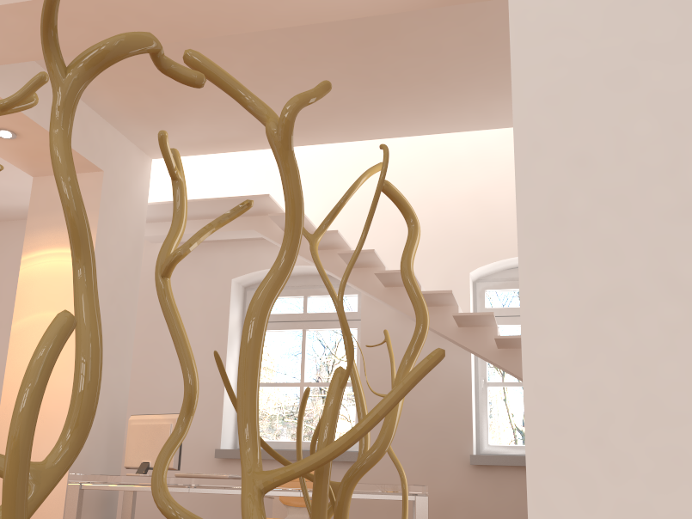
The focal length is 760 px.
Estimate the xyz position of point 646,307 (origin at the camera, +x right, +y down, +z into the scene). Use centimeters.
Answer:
(11, 2, 28)

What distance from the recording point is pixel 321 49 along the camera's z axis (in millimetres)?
4845

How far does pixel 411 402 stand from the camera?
667 centimetres

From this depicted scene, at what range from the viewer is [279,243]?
21.9 feet

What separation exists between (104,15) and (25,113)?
4.64ft

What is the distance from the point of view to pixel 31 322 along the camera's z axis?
5.59 m

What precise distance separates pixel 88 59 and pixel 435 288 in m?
6.49

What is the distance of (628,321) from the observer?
276 millimetres

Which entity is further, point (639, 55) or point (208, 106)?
point (208, 106)

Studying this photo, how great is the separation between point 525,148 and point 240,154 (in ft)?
25.1

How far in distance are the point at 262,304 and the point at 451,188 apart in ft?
21.9

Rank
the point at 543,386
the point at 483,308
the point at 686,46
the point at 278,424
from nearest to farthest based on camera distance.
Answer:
the point at 543,386 < the point at 686,46 < the point at 483,308 < the point at 278,424

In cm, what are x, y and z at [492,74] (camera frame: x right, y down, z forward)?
(97, -123, 510)

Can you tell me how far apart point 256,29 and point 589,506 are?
393 cm

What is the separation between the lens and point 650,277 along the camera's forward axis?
279mm

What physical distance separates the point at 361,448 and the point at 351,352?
0.12 metres

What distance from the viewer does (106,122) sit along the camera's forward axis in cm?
587

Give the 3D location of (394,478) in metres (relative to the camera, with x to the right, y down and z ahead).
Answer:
(0.42, 1.87, 6.52)

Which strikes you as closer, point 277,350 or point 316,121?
point 316,121

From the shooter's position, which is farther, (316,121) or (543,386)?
(316,121)

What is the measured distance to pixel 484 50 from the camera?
482 centimetres

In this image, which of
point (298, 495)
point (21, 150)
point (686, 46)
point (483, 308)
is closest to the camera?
point (686, 46)

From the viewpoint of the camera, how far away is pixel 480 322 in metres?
5.87
